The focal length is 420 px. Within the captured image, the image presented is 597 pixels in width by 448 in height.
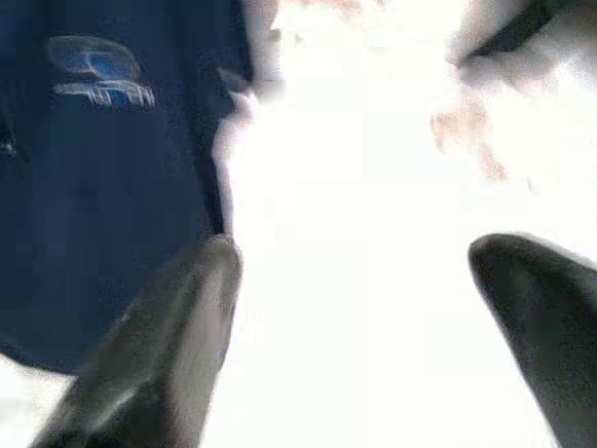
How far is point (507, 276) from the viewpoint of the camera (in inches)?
3.43

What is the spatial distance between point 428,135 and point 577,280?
105.1 centimetres

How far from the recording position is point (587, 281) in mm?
69

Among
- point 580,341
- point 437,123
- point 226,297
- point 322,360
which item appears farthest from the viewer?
point 437,123

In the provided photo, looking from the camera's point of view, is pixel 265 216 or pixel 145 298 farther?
pixel 265 216

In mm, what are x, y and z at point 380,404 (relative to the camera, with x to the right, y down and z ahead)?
(162, 353, 809)

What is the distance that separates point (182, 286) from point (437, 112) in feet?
3.709

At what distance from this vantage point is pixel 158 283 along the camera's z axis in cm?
7.4

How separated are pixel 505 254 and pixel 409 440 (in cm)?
84.4

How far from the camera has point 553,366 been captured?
0.073 m

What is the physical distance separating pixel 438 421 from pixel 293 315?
1.171 feet

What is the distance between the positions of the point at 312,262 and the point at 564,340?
79.2cm

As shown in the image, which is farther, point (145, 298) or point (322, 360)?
point (322, 360)

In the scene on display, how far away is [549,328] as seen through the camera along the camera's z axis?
7.4 cm

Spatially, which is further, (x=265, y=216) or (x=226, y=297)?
(x=265, y=216)

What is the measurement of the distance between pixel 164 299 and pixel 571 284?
6.9cm

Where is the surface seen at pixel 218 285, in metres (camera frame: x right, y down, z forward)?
(-0.015, 0.012, 0.080)

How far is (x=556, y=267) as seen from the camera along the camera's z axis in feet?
0.245

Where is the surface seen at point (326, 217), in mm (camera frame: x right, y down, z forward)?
(61, -14, 896)

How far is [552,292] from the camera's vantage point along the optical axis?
74 millimetres

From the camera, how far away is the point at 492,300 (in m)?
0.093

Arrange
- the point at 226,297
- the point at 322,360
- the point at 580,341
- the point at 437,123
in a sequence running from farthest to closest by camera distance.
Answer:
the point at 437,123, the point at 322,360, the point at 226,297, the point at 580,341

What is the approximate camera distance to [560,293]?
0.072m
